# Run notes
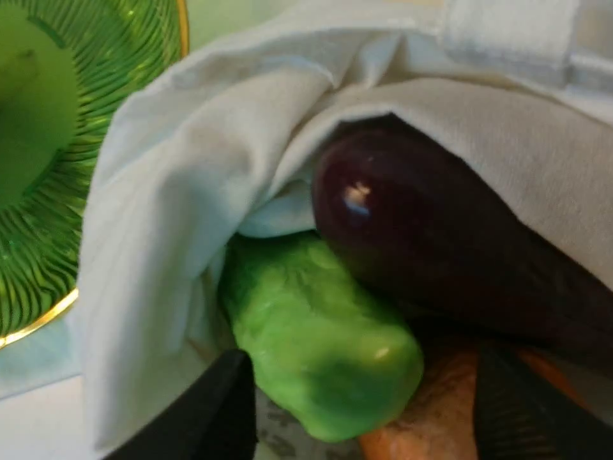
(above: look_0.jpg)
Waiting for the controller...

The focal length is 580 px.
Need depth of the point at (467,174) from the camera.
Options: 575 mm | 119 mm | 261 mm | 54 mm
119 mm

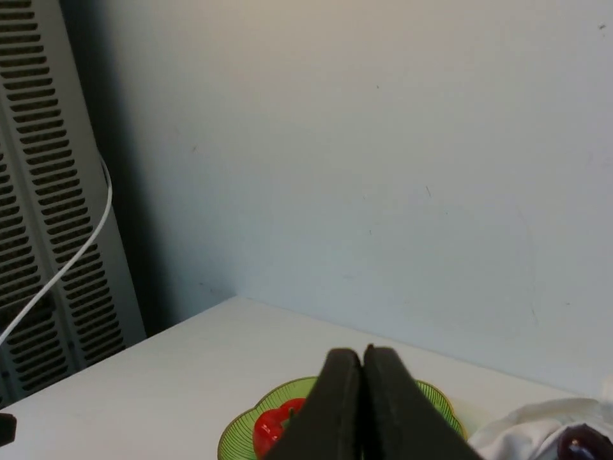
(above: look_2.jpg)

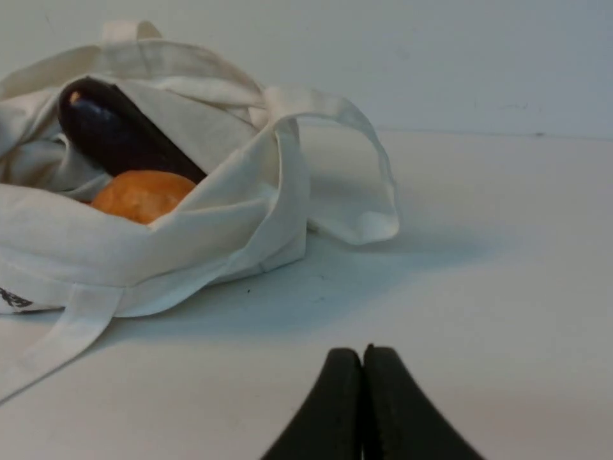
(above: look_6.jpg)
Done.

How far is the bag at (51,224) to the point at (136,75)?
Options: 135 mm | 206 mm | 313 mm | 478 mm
135 mm

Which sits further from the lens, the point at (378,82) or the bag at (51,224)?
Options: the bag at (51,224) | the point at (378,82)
the point at (378,82)

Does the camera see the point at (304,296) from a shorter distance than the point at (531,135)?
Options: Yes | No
Yes

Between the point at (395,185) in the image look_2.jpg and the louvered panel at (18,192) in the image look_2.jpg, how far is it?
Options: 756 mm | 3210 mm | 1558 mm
756 mm

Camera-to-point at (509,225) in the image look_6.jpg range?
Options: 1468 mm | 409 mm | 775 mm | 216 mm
409 mm

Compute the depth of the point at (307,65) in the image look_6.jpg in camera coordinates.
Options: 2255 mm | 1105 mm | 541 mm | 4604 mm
541 mm

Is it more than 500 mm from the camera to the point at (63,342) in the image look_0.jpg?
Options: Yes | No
No

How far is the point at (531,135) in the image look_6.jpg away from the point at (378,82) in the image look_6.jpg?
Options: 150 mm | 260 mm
150 mm

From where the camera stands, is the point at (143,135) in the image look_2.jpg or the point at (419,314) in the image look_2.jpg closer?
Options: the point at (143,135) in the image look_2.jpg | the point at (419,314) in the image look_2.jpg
the point at (419,314) in the image look_2.jpg

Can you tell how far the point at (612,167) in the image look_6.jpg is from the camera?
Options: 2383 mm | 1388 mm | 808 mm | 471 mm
471 mm

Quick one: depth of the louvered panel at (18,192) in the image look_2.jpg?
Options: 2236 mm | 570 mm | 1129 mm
1129 mm

